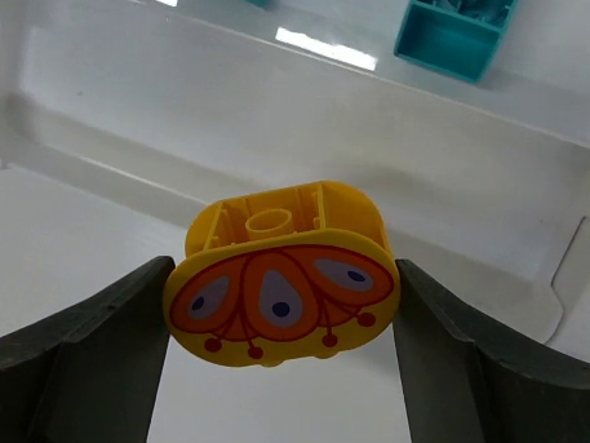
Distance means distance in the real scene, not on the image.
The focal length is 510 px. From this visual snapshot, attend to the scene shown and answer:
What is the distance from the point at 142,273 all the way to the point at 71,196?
15.1 cm

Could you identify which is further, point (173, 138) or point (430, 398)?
point (173, 138)

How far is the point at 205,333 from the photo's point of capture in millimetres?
138

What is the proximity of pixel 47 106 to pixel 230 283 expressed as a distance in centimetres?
17.1

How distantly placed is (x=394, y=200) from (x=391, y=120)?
0.034 metres

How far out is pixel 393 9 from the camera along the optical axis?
0.198 m

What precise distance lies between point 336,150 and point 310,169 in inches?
0.57

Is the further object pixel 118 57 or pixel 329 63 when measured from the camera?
pixel 118 57

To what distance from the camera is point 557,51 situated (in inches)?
7.45

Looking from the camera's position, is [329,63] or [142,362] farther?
[329,63]

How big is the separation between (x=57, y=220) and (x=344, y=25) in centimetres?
17.4

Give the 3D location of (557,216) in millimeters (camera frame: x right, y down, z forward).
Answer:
(107, -2, 205)

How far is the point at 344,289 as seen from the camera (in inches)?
5.10

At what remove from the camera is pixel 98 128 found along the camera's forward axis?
241 mm

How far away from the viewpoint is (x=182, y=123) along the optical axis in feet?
0.757

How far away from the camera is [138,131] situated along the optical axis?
237 millimetres

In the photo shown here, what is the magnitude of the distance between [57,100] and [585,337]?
266mm

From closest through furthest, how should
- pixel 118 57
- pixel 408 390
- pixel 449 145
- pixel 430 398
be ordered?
pixel 430 398 → pixel 408 390 → pixel 449 145 → pixel 118 57

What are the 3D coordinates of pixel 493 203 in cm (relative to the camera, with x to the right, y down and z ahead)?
(8.3, -0.8, 20.9)

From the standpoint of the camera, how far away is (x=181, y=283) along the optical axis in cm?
13.1

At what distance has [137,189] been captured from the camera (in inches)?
9.61

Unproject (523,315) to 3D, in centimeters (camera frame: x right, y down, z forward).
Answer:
(9.4, 3.9, 20.8)

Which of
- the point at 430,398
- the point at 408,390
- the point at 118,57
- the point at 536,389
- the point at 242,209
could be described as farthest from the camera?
the point at 118,57
